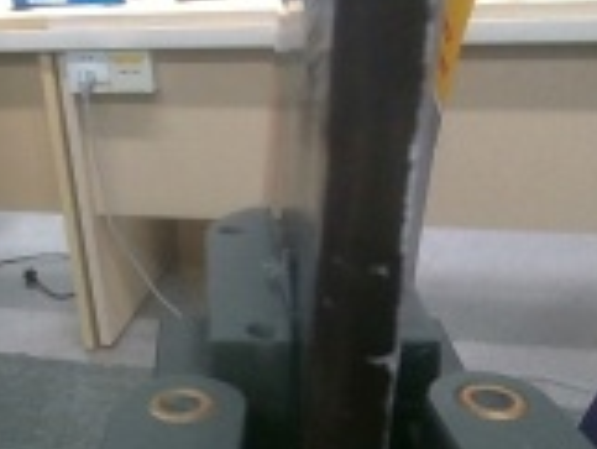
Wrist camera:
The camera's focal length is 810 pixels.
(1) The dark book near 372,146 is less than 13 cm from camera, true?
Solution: Yes
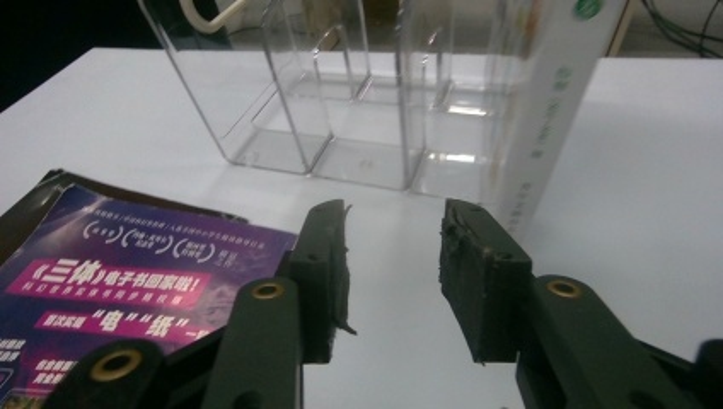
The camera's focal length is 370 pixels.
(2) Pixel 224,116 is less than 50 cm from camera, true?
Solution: Yes
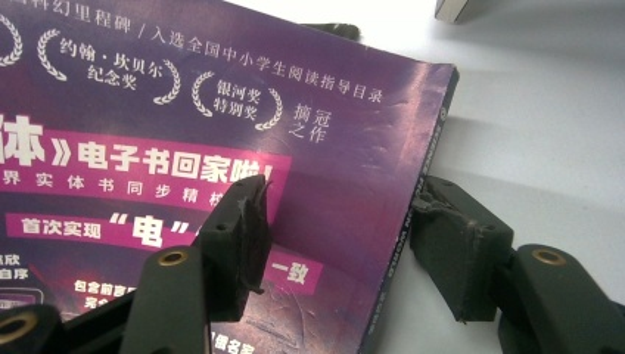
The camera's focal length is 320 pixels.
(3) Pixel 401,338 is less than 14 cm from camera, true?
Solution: Yes
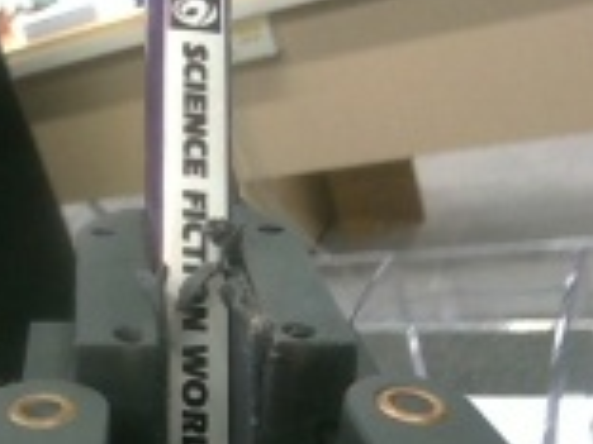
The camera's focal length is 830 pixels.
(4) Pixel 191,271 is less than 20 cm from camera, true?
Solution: Yes
